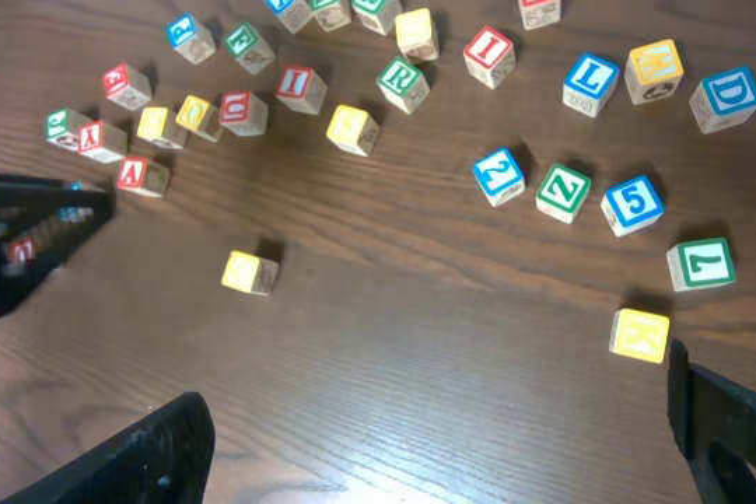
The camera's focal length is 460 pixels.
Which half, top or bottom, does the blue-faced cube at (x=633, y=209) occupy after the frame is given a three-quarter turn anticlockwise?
bottom

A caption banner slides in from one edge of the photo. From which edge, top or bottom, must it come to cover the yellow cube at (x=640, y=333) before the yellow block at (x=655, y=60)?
bottom

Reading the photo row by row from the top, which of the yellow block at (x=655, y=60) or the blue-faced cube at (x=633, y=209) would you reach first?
the yellow block

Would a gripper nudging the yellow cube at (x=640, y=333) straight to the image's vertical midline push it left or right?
left

